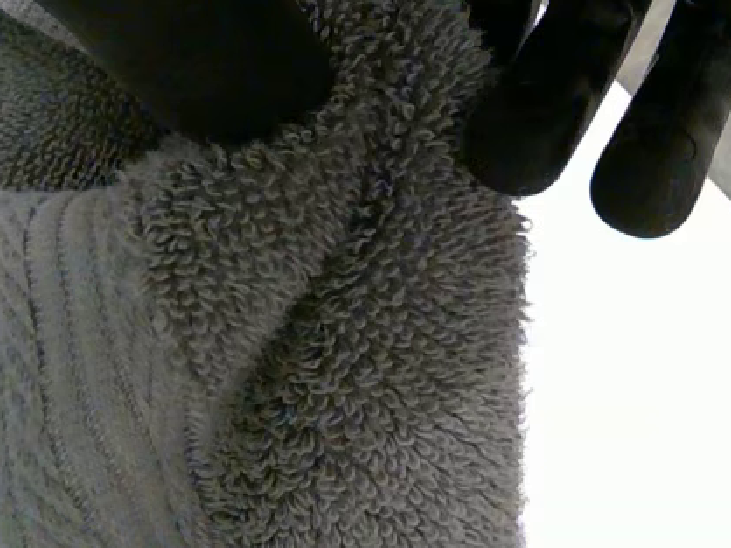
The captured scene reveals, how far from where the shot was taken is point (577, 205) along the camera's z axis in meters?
0.486

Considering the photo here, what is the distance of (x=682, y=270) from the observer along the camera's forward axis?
50.0 cm

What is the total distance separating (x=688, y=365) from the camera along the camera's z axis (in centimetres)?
44.1

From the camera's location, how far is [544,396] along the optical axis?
369 millimetres

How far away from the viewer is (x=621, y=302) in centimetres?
44.9

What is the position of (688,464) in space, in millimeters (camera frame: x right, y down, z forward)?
(184, 109, 384)

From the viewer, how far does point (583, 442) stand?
0.362 metres

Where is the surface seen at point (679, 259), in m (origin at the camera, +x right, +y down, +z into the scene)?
(0.240, -0.010, 0.507)

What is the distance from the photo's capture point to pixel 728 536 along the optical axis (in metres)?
0.362

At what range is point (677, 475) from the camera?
376 mm

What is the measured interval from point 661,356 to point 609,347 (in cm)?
4.4

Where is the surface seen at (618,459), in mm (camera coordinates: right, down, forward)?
(136, 100, 365)

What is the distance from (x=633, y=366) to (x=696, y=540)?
0.105 metres

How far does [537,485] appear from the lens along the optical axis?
0.335 m
